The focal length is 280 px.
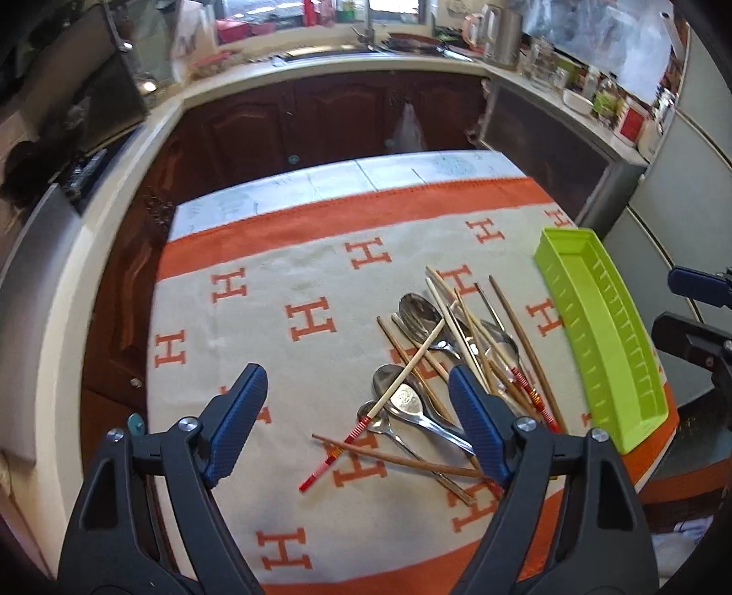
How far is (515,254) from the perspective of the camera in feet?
1.12

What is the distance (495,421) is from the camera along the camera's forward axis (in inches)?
3.00

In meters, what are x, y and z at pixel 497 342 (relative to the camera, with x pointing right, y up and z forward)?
(0.147, -0.058, 0.268)

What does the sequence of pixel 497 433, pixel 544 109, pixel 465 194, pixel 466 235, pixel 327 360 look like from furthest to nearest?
1. pixel 544 109
2. pixel 465 194
3. pixel 466 235
4. pixel 327 360
5. pixel 497 433

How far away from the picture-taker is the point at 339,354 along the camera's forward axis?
10.58 inches

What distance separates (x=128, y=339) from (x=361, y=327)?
35.9 cm

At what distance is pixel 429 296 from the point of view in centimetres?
30.5

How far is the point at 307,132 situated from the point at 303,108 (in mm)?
91

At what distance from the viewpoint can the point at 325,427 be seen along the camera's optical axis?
0.749 ft

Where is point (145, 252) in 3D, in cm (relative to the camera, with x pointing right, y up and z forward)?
(-40.0, 6.6, 41.6)

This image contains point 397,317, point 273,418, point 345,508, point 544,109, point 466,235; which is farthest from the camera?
point 544,109

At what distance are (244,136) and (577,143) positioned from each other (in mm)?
1035

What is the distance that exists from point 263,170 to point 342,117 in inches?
13.00

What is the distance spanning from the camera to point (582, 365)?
0.24 metres

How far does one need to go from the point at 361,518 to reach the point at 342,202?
38.4 centimetres

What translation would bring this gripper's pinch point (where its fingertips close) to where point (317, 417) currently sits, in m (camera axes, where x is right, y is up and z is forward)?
(-0.037, -0.082, 0.103)

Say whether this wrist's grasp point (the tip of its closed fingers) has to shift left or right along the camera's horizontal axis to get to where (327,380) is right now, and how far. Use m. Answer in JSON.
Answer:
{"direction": "left", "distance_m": 0.029}

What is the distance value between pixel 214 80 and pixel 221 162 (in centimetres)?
31.3

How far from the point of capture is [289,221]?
374 mm

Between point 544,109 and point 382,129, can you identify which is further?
point 382,129

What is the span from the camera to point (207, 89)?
59.7 cm

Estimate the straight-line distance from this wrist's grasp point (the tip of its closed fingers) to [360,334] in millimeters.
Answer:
150

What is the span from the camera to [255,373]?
105 millimetres

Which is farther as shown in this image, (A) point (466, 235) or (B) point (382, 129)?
(B) point (382, 129)

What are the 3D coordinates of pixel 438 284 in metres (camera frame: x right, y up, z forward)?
(0.091, 0.003, 0.314)

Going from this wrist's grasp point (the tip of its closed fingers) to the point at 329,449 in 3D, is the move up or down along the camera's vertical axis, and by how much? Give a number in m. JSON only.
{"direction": "down", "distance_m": 0.107}

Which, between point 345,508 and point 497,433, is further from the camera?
point 345,508
